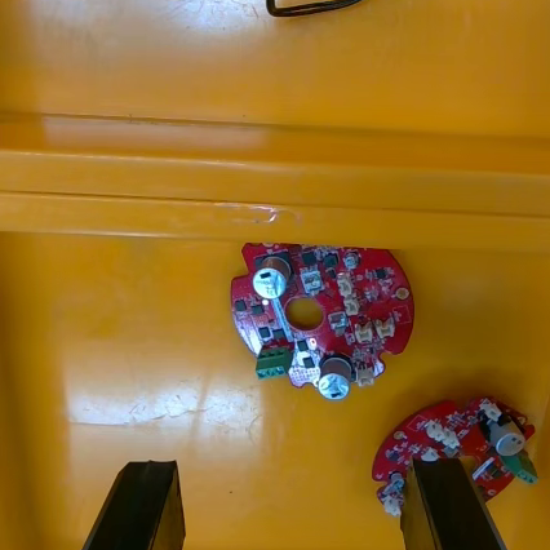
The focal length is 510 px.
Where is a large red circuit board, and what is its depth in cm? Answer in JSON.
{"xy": [377, 288], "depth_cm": 24.5}
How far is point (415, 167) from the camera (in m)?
0.178
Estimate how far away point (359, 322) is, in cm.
25.1
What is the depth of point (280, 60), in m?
0.225
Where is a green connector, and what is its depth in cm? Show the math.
Pixel: (271, 362)
Endpoints: (257, 362), (291, 362)
Apparent size = 291 - 257 = 34 px
Actual size ≈ 1.7 cm
Distance = focal length * actual size / apparent size = 510 * 1.7 / 34 = 25.5 cm
